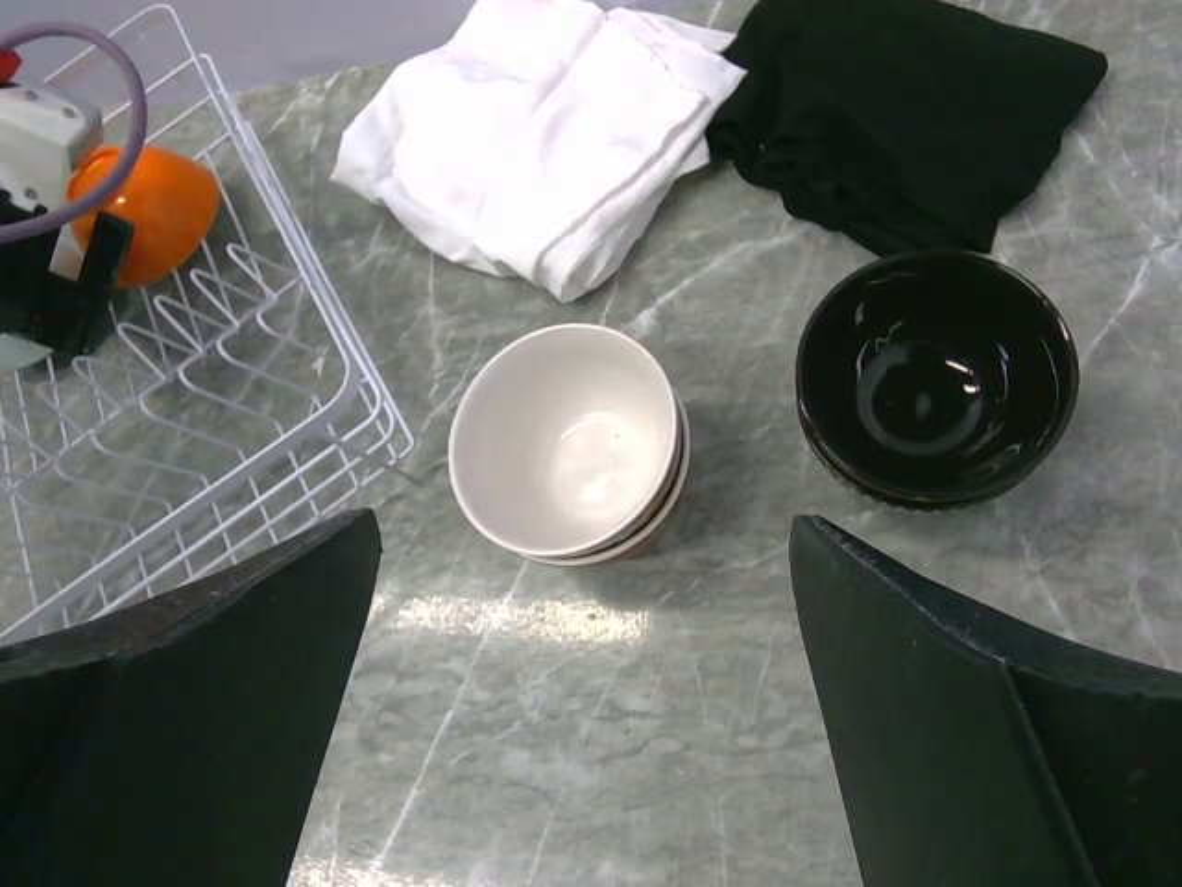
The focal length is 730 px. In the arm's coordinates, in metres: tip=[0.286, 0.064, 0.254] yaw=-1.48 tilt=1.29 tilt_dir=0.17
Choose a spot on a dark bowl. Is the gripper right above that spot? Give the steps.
Dark bowl: pixel (937, 364)
Going straight down, the gripper lands at: (733, 660)
Offset right in the image ~ 0.111 m
Offset up in the image ~ 0.128 m
Image right, in the arm's axes = (cos(yaw), sin(yaw)) = (cos(-1.48), sin(-1.48)) = (0.091, -0.996)
Image up, in the arm's axes = (-sin(yaw), cos(yaw)) = (0.996, 0.091)
Move = offset right * image right + offset up * image up = 0.111 * (0.091, -0.996) + 0.128 * (0.996, 0.091) = (0.138, -0.099) m
Goal = tip + move = (0.286, 0.064) + (0.138, -0.099) = (0.424, -0.035) m
Distance to move = sqrt(0.138**2 + (-0.099)**2) = 0.170 m
Lined up (within 0.02 m)? 0.170 >= 0.02, so no
